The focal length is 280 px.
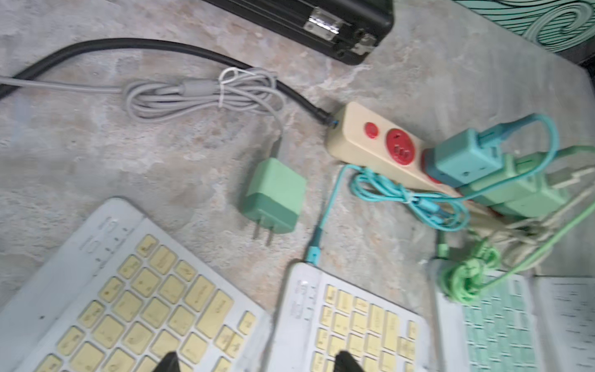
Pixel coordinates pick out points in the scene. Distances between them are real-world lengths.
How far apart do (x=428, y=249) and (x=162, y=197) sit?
27.3 centimetres

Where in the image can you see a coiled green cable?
[467, 275]

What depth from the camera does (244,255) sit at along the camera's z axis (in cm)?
21.9

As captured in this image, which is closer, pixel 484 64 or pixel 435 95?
pixel 435 95

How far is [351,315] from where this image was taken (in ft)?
0.80

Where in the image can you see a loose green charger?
(274,194)

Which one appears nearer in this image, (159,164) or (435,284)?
(159,164)

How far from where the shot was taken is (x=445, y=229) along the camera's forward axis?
1.026 feet

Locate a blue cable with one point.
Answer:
(315,250)

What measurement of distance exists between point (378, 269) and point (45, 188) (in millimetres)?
281

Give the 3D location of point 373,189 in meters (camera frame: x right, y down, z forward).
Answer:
(0.077, 0.005, 0.308)

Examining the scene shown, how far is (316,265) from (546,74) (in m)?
0.62

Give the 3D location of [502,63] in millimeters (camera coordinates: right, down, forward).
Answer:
(339, -192, 540)

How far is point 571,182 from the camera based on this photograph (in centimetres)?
28.3

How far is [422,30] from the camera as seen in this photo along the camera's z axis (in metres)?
0.46

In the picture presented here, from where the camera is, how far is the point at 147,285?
177 mm

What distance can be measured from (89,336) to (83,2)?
0.824 feet

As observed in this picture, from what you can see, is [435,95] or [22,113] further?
[435,95]

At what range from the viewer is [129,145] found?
0.20 meters

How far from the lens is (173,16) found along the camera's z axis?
0.855 ft
